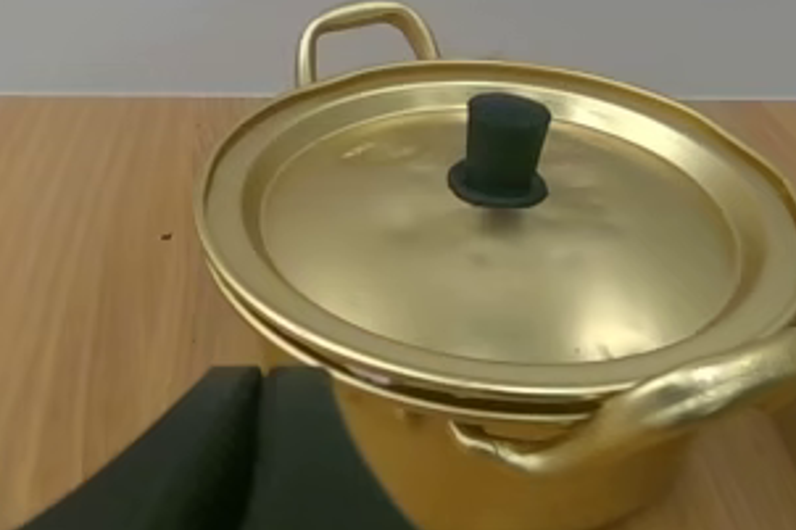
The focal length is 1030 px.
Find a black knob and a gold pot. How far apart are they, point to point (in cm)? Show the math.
Black knob: pixel (499, 177), depth ≈ 27.8 cm
Gold pot: pixel (546, 272), depth ≈ 25.9 cm
Offset in the image plane ≈ 2.6 cm
Depth offset = 27.8 − 25.9 = 1.9 cm
Total distance = √(offset in the image plane² + depth offset²) = √(2.6² + 1.9²) = 3.2 cm
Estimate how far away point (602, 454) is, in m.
0.216
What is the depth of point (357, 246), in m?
0.271
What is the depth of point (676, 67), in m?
0.502
